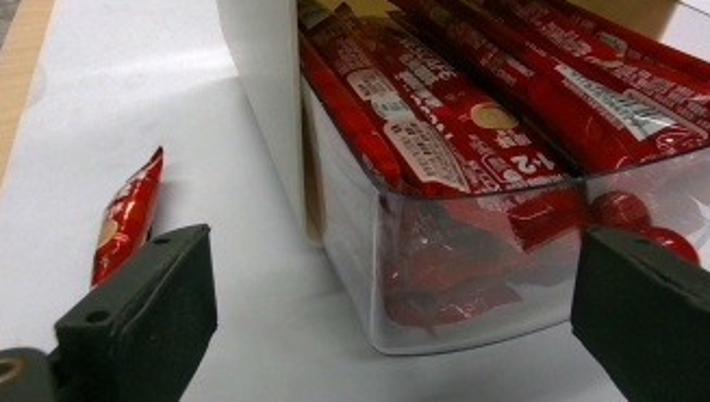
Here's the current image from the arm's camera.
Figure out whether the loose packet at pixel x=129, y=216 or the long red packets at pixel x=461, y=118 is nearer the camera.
The long red packets is nearer.
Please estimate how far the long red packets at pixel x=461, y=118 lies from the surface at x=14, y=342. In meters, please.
Roughly 0.159 meters.
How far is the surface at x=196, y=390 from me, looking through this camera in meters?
0.142 meters, roughly.
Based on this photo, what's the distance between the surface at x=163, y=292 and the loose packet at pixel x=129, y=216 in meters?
About 0.104 meters.
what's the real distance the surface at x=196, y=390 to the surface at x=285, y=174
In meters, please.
Roughly 0.074 meters.
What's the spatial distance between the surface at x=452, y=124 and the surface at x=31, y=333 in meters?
I'd say 0.152 meters.
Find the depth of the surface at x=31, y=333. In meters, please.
About 0.154 meters.
